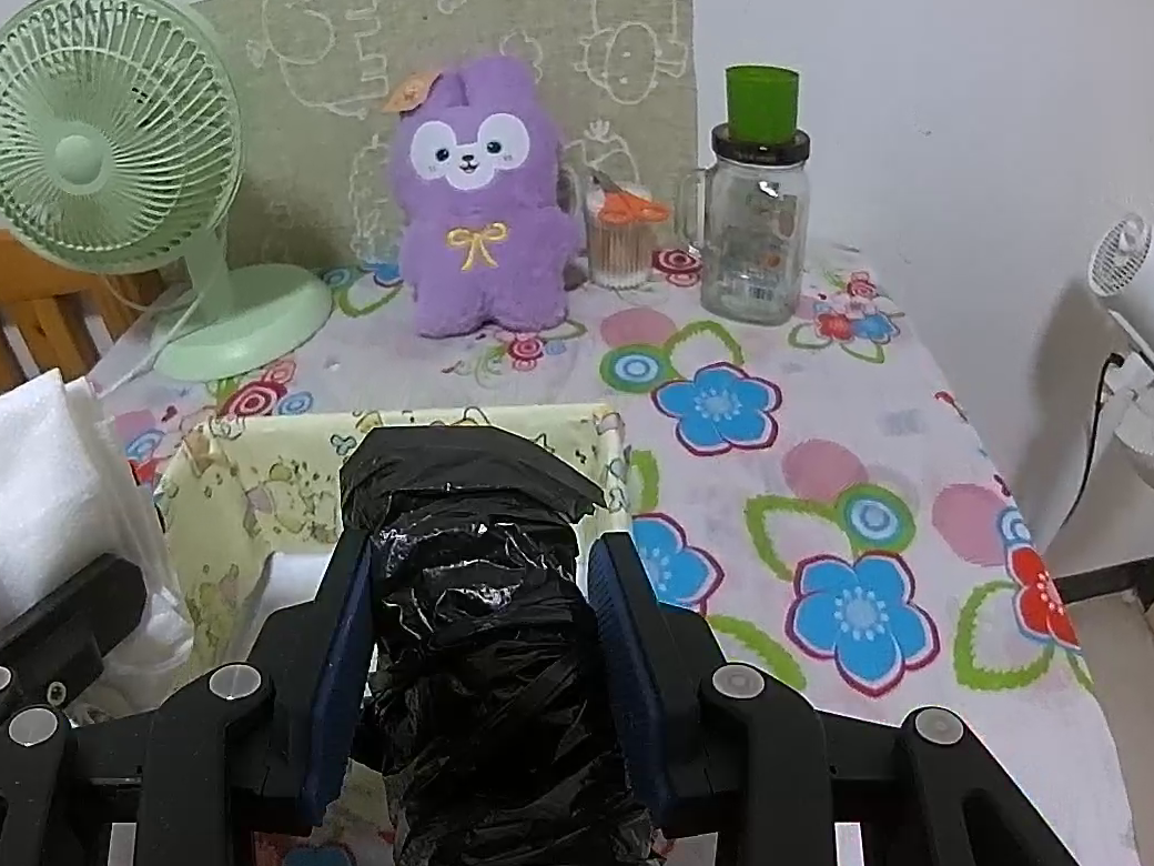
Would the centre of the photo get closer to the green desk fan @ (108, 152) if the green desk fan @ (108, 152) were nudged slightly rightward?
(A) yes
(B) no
A
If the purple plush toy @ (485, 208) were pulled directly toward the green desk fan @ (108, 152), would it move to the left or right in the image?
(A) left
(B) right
A
